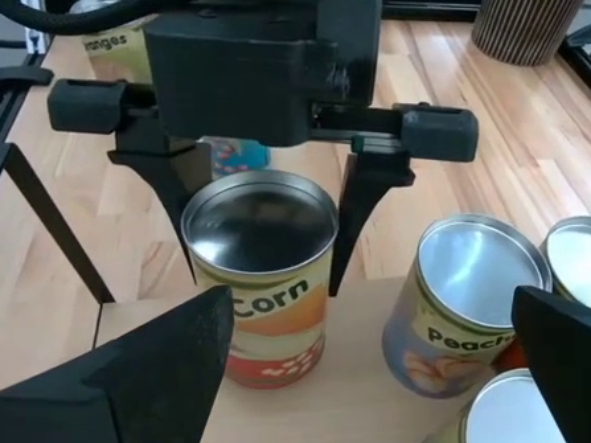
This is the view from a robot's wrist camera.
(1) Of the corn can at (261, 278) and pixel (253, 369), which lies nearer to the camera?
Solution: corn can at (261, 278)
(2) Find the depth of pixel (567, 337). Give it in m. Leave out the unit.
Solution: 0.080
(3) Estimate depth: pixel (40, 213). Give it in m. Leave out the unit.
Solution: 0.227
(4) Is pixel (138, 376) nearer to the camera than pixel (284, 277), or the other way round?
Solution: pixel (138, 376)
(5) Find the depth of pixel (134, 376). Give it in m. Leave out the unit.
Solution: 0.066
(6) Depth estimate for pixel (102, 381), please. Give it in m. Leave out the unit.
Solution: 0.063
